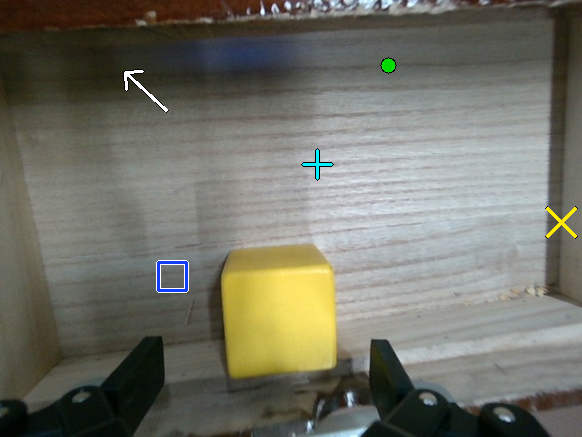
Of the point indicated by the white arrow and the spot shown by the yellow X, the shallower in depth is the point indicated by the white arrow.
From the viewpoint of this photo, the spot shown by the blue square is nineteen centimetres away.
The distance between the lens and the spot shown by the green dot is nineteen centimetres.
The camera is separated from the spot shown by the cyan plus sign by nineteen centimetres.
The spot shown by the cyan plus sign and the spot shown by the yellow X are sixteen centimetres apart.
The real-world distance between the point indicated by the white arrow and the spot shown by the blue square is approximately eleven centimetres.
